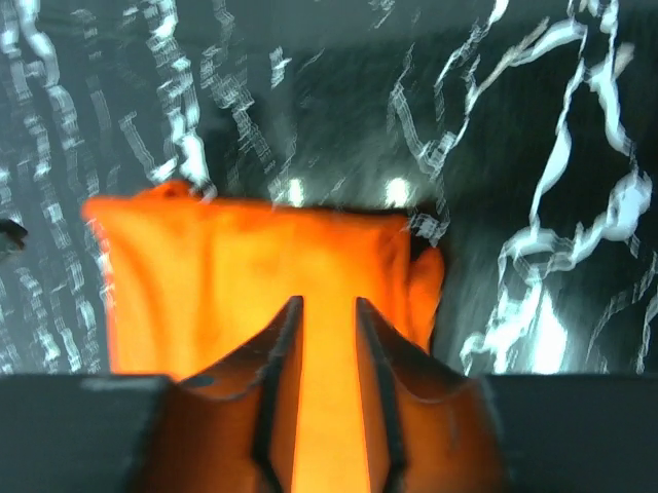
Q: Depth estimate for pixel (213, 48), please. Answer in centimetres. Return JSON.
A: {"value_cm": 21.2}
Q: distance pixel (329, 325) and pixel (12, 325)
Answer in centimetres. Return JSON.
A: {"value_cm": 51.9}
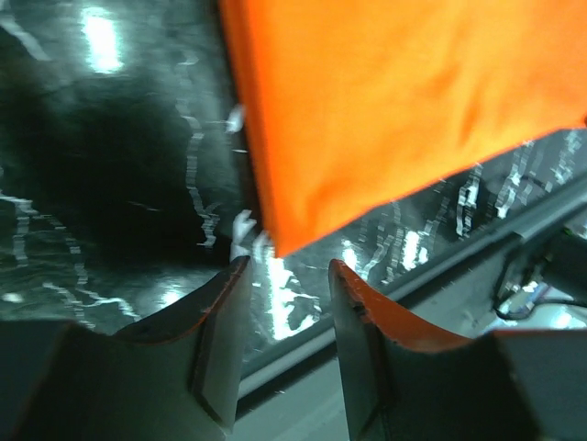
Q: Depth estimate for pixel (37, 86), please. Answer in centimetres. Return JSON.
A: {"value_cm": 8.8}
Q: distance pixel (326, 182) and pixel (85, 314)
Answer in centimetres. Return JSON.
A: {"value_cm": 9.9}
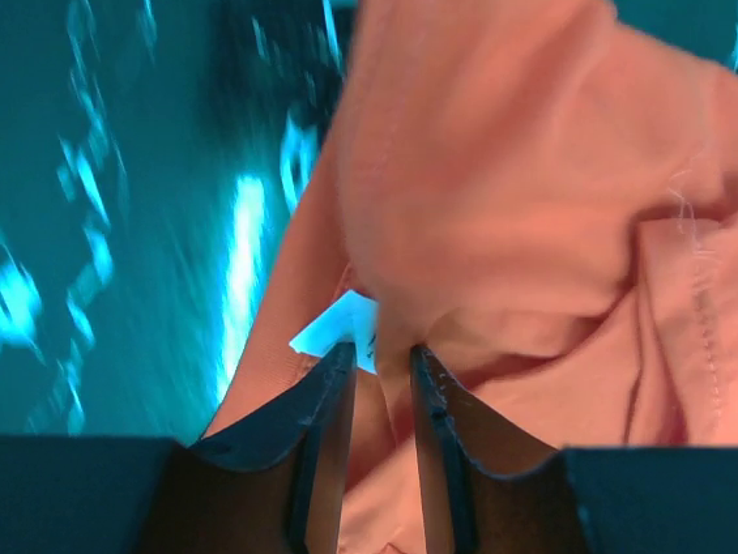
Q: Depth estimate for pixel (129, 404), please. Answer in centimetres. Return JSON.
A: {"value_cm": 15.8}
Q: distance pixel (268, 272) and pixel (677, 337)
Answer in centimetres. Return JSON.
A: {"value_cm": 12.2}
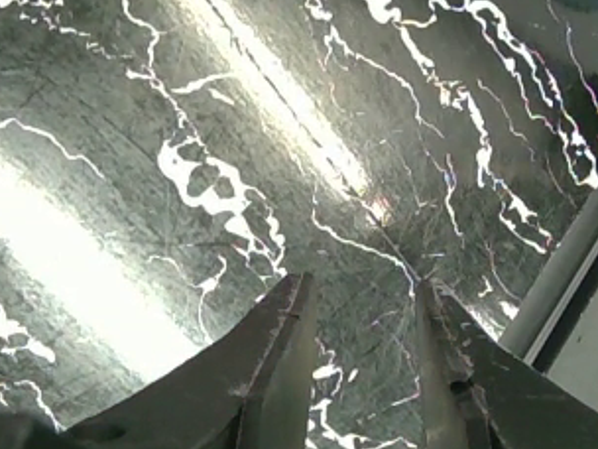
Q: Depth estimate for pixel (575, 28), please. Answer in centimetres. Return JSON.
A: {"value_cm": 44.4}
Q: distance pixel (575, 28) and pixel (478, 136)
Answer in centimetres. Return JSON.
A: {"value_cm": 10.8}
